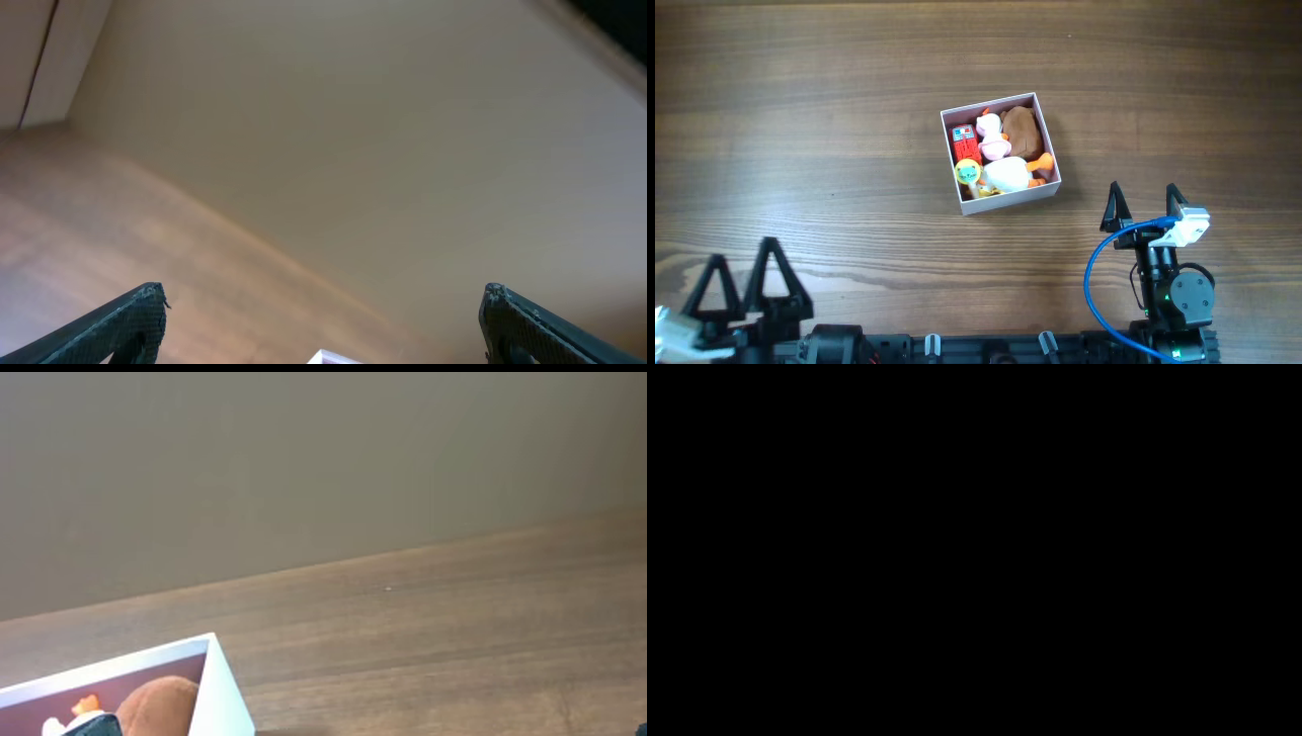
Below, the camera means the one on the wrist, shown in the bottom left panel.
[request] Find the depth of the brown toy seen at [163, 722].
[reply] 31.0 cm
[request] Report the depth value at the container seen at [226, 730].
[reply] 33.6 cm
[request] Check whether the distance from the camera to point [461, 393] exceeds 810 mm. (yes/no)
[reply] no
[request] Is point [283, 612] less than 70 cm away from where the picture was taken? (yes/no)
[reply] yes
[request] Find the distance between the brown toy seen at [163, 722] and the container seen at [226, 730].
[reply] 4.3 cm
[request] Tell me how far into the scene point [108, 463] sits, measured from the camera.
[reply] 63.9 cm
